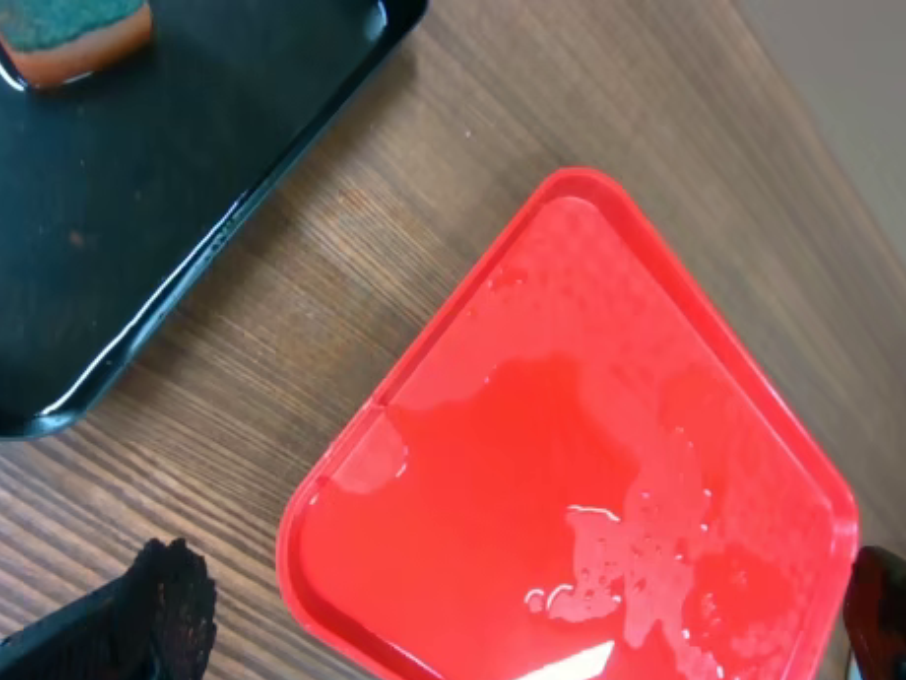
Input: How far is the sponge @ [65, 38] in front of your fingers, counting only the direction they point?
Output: 19 cm
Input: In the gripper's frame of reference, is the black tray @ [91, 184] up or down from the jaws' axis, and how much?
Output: up: 2 cm
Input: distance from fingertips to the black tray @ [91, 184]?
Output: 26 cm
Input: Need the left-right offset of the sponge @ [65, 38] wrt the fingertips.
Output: left: 17 cm
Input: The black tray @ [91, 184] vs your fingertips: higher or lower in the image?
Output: higher
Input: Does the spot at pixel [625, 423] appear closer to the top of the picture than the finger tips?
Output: yes
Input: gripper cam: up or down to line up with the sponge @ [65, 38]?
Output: up
